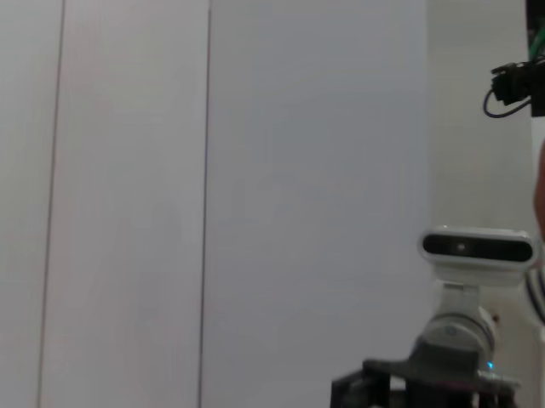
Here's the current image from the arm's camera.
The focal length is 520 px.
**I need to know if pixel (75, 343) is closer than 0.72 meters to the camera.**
yep

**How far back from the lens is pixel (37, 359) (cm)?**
~51.5 centimeters

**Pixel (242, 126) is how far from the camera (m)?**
~0.909 meters

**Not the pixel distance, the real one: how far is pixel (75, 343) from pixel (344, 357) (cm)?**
~43.1 centimeters

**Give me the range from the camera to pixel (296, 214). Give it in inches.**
~34.3 inches

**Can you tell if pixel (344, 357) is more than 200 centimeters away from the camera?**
nope

